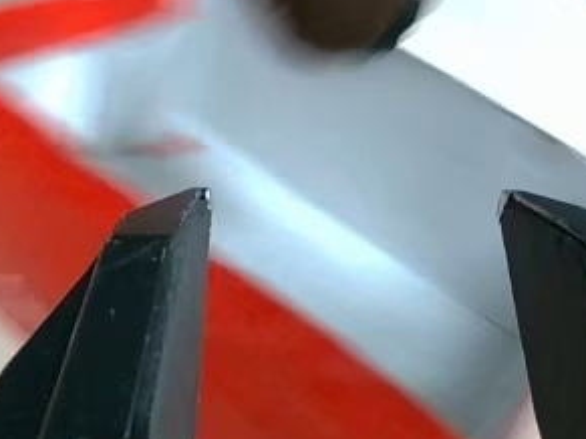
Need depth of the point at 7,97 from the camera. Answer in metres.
Estimated at 0.204 m.
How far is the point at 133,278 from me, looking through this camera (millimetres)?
74 mm.
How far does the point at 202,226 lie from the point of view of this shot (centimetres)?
Maybe 10.1 cm.
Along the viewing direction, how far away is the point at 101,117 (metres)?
Roughly 0.293 m from the viewpoint.
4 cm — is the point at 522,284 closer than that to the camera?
No.
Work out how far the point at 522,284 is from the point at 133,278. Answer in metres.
Just about 0.049 m.
